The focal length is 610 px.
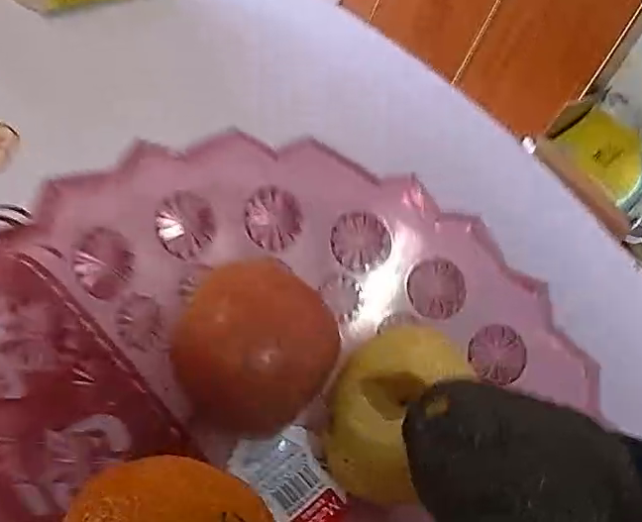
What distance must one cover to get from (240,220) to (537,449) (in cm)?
17.1

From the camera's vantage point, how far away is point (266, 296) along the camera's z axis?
22.5 centimetres

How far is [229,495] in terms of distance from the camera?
9.9 cm

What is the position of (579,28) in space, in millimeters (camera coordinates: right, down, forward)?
(756, -690, 1541)

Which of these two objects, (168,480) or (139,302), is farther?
(139,302)

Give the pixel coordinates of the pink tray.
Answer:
[372,217]

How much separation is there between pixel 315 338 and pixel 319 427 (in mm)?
38

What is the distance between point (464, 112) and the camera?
537mm

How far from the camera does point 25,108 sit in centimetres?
34.6

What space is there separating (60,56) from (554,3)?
1566 millimetres

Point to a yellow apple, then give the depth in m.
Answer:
(383, 414), 0.218 m

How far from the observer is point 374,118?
466 millimetres

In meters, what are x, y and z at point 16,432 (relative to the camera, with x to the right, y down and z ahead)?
(-0.097, 0.053, 0.171)

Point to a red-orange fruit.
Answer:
[256, 347]

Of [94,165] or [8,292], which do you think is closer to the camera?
[8,292]

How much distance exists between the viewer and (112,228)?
9.21 inches

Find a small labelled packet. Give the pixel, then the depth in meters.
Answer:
(288, 486), 0.239 meters

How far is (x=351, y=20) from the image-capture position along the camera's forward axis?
0.589 metres

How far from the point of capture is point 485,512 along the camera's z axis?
0.443 feet

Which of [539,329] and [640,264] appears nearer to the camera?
[539,329]

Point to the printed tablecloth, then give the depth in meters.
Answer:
[65, 78], 0.379 meters

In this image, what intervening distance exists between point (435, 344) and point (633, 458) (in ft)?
0.313
